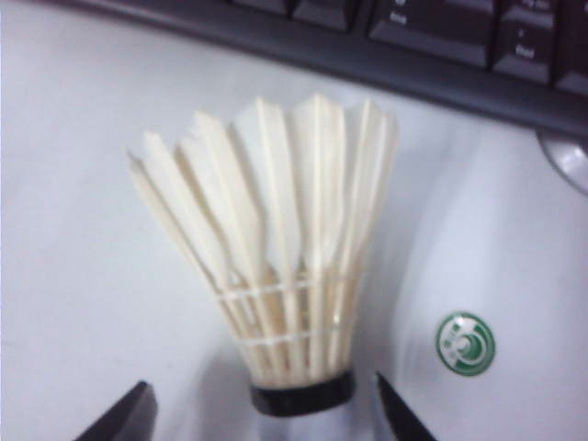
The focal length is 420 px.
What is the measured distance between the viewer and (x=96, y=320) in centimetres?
12.1

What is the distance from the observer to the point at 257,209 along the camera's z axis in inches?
3.54

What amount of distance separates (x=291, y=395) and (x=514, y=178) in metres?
0.104

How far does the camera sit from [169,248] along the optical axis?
0.129 m

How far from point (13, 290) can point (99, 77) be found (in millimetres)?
75

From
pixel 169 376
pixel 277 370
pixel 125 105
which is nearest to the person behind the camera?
pixel 277 370

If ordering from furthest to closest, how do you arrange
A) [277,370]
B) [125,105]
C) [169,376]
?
[125,105]
[169,376]
[277,370]

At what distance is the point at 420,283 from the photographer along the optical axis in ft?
0.428

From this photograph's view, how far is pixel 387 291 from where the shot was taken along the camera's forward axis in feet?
0.423

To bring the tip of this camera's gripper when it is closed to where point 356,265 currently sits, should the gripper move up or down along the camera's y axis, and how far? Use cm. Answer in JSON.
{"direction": "up", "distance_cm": 2.7}

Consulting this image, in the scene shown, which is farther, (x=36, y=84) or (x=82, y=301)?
(x=36, y=84)

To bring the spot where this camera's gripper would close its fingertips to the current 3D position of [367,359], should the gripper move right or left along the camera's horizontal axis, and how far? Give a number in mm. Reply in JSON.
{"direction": "right", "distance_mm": 28}

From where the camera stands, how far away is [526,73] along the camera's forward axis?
12.3cm

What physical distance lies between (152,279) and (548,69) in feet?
0.437

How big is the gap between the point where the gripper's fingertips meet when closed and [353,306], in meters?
0.028

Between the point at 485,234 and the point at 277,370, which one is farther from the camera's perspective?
the point at 485,234

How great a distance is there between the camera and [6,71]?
0.473 feet

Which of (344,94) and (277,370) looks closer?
(277,370)

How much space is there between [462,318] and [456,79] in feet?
0.238

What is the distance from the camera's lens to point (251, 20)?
0.128 metres

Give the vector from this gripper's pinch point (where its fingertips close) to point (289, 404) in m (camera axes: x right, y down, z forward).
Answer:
(0.006, 0.004, 0.001)

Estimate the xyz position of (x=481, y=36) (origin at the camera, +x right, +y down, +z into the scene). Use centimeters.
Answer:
(5.3, -5.5, 12.4)

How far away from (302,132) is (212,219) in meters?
0.028

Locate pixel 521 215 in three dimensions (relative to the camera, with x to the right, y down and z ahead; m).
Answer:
(0.073, -0.002, 0.139)

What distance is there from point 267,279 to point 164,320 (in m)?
0.046

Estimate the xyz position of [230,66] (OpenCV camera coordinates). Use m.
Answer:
(-0.026, -0.056, 0.150)

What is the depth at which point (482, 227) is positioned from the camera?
13.7 centimetres
